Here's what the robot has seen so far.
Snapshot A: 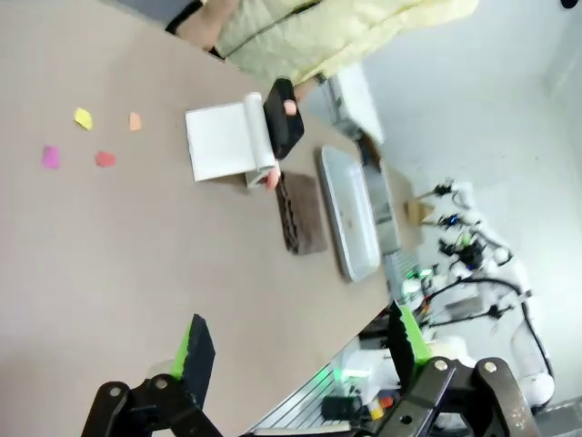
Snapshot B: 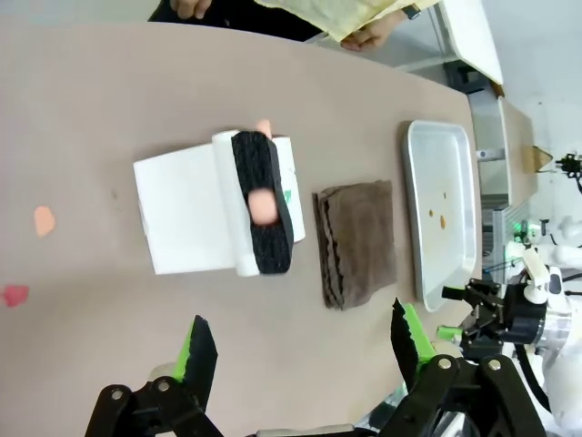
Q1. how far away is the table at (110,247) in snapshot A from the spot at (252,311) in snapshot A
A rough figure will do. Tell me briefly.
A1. Just about 9 inches.

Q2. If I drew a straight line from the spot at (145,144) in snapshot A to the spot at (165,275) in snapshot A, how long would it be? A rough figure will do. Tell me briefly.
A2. Just about 6 inches.

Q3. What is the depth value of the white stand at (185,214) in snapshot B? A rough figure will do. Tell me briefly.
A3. I'd say 10 inches.

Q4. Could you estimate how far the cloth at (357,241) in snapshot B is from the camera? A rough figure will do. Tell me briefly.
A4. It's 18 inches away.

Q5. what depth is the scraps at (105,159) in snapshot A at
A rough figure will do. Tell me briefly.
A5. The scraps at (105,159) in snapshot A sits about 12 inches away.

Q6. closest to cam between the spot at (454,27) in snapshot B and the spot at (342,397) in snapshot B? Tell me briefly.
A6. The spot at (342,397) in snapshot B is closer to the camera.

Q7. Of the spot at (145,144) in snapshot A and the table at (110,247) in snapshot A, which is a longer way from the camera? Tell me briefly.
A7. Looks like the spot at (145,144) in snapshot A.

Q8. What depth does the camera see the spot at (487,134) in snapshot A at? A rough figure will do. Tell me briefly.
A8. That's 142 inches.

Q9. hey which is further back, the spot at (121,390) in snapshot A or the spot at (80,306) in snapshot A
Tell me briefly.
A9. It's the spot at (80,306) in snapshot A.

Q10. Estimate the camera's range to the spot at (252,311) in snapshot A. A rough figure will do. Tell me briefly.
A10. The spot at (252,311) in snapshot A sits about 19 inches away.

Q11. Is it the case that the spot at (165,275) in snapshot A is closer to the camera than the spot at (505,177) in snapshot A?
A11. Yes

